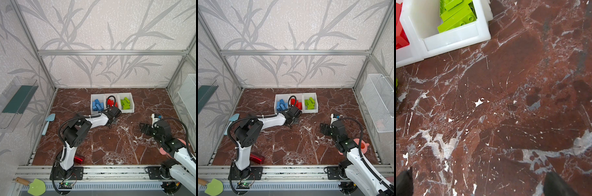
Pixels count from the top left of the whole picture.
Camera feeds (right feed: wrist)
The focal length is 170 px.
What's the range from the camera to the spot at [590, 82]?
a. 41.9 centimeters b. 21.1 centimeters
b.
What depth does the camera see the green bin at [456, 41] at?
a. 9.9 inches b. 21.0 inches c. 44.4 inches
a.
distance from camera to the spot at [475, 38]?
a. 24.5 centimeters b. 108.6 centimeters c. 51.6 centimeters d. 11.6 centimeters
a.
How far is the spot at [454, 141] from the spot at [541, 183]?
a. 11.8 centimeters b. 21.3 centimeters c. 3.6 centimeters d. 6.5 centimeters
a.
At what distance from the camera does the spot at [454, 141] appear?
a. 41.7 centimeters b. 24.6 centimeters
b.
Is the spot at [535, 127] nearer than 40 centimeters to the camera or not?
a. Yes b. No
a.
